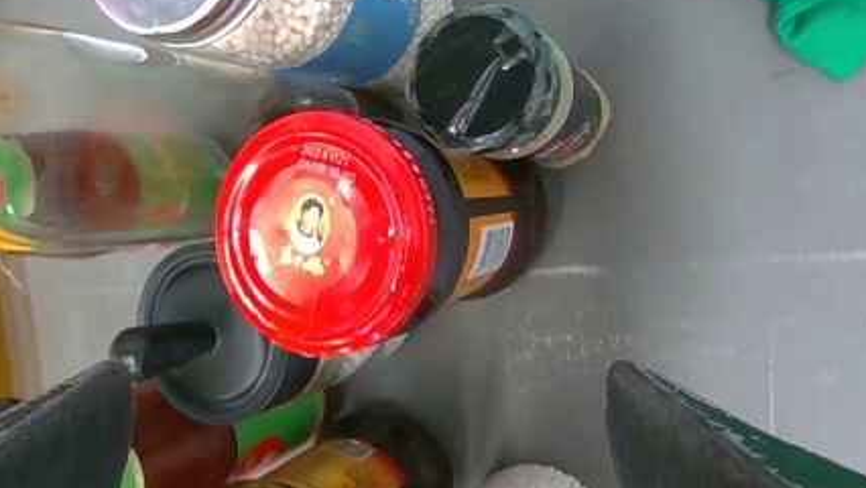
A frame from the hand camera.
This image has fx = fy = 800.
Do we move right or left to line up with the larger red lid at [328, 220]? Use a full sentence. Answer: To line up with the larger red lid at [328, 220], the gripper must shift left.
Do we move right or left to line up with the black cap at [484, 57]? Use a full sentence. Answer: To line up with the black cap at [484, 57], the gripper must shift right.
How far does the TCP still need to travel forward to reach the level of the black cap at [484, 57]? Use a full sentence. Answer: The forward offset of the black cap at [484, 57] from the gripper's fingertips along the gripper's axis is 10.3 cm.
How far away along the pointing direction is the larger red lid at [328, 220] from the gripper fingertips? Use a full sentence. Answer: Along where the gripper points, the separation between its tips and the larger red lid at [328, 220] is 6.4 cm.
